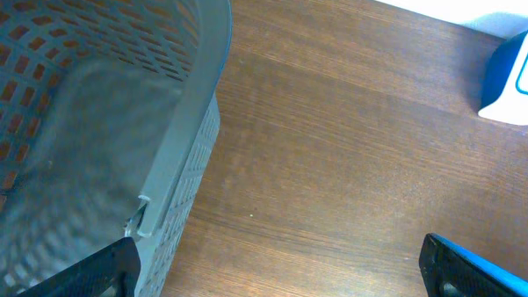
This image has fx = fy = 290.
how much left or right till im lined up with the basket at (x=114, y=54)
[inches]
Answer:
The horizontal offset in the image from the tool tip to the basket is 9.3 in to the left.
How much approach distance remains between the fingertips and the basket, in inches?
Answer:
Measured along the approach axis, the fingertips are short of the basket by 13.5 in.
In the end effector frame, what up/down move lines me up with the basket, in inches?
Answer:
In the gripper's frame, the basket sits relative to its pointing line, up or down, at 0.7 in up.
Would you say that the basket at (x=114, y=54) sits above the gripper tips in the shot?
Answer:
Yes.
